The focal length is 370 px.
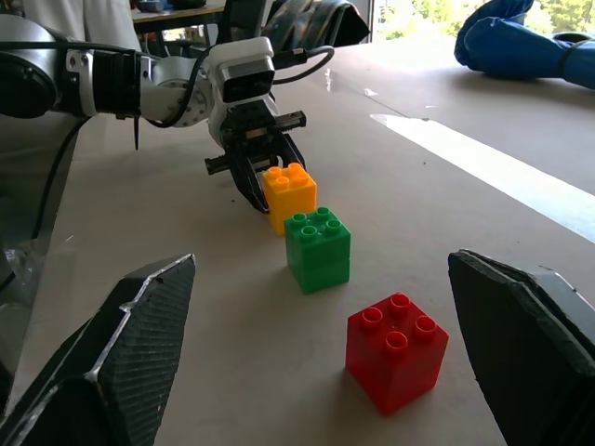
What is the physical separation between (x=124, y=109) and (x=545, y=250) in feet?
1.226

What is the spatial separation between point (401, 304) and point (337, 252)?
0.058 metres

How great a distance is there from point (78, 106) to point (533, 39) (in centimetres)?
58.1

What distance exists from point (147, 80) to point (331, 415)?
1.078 feet

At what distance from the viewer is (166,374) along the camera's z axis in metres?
0.079

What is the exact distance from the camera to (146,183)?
0.345m

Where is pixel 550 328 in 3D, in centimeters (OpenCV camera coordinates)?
(4.5, 1.8, 6.3)

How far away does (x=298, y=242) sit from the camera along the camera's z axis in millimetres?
211

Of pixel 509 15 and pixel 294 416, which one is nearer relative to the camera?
pixel 294 416

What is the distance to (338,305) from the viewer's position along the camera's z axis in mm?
216

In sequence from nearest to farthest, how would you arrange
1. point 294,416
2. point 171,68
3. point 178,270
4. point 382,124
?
point 178,270
point 294,416
point 171,68
point 382,124

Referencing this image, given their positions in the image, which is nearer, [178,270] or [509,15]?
[178,270]

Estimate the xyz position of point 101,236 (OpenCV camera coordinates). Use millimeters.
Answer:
(-145, 9, 284)

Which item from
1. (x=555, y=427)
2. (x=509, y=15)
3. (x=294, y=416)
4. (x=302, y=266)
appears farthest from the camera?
(x=509, y=15)

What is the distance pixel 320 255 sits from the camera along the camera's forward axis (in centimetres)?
21.4

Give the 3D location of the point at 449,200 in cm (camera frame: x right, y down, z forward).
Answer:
(12.9, -2.0, 30.0)

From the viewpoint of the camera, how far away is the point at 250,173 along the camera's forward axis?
297 millimetres

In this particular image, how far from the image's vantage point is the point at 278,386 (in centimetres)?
17.5

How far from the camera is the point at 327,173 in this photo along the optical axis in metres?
0.349

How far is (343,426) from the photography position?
0.157m

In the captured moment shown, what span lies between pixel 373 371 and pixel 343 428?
2.7cm

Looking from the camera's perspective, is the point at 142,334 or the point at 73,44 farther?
the point at 73,44

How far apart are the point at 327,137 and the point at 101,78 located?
0.232 metres
